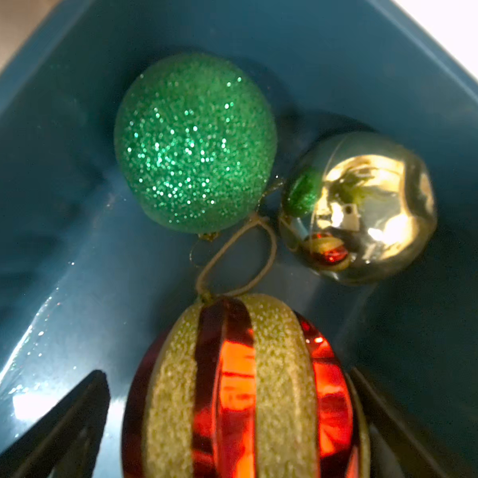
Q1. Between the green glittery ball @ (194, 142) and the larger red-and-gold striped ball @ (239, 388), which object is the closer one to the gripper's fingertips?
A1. The larger red-and-gold striped ball

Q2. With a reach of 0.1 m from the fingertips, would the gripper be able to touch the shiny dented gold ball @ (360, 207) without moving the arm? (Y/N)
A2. Y

